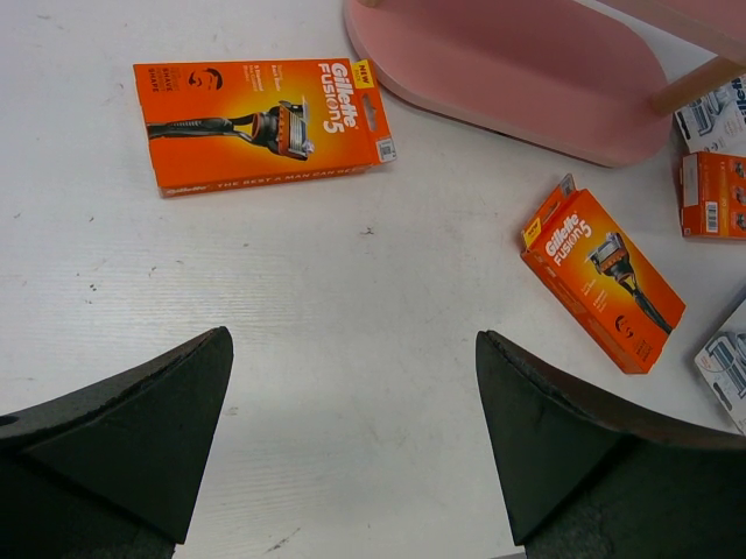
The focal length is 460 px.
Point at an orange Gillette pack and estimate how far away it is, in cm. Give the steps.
Position in the image: (578, 250)
Opposite edges: (540, 208), (662, 345)
Size in the image = sqrt((662 - 540)**2 + (345 - 208)**2) = 183 px
True size ~ 19.1 cm
Distance from the camera = focal length * true size / size in the image = 460 * 19.1 / 183 = 48.0 cm
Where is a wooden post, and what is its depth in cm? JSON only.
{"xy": [718, 70], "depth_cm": 45.0}
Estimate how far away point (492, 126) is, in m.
0.448
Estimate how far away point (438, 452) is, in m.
0.392
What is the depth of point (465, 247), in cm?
43.6
